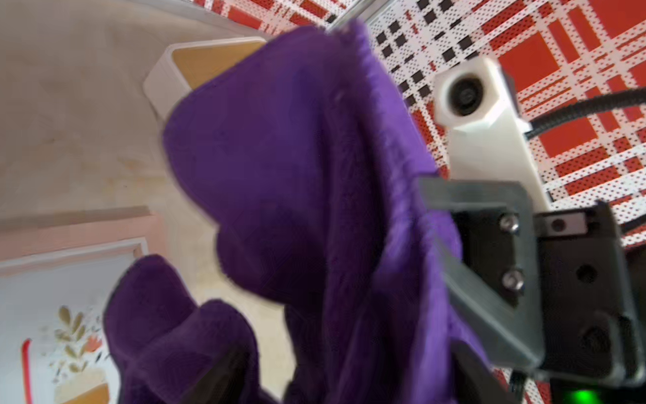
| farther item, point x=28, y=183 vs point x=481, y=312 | Point x=28, y=183. |
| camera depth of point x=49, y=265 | 272 mm. |
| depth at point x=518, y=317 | 111 mm. |
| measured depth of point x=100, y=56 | 358 mm. |
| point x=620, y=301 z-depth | 114 mm. |
